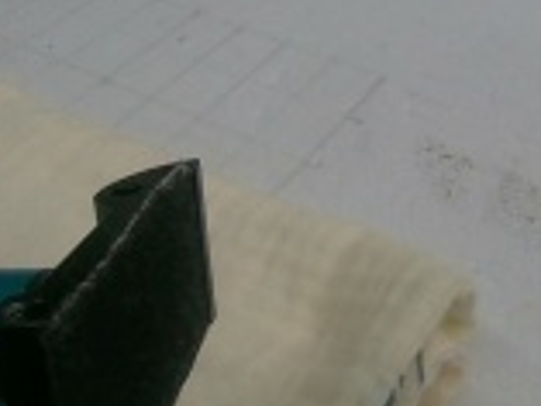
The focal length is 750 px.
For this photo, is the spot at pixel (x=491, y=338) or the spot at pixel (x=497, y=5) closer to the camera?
It looks like the spot at pixel (x=491, y=338) is nearer.
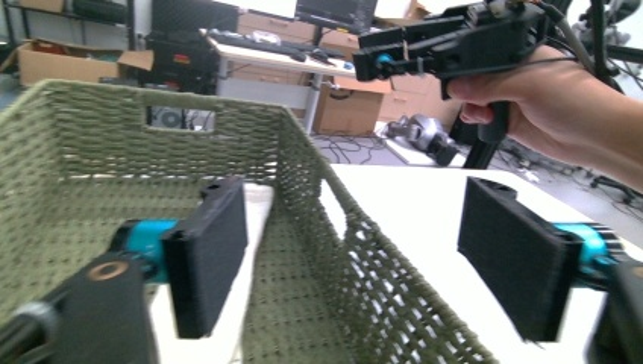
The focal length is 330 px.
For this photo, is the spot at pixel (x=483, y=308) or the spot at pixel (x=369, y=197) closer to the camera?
It looks like the spot at pixel (x=483, y=308) is nearer.
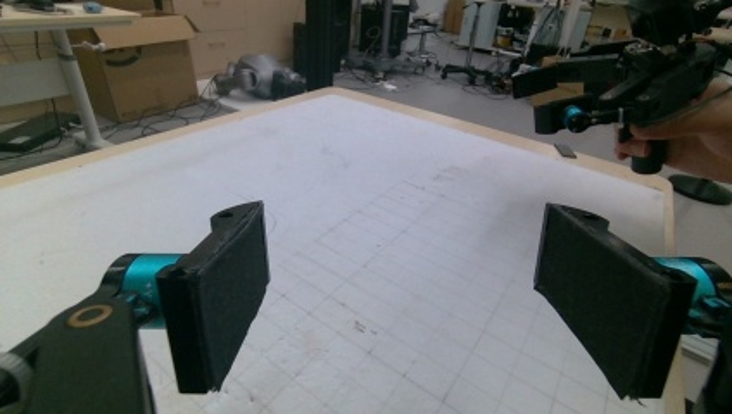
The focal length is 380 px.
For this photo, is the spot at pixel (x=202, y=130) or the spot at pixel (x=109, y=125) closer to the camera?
It looks like the spot at pixel (x=202, y=130) is nearer.
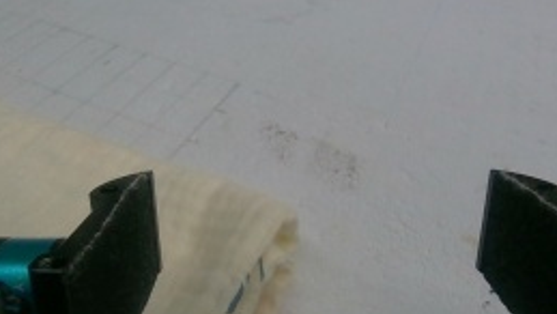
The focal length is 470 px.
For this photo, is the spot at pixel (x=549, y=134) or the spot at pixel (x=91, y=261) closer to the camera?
It looks like the spot at pixel (x=91, y=261) is nearer.
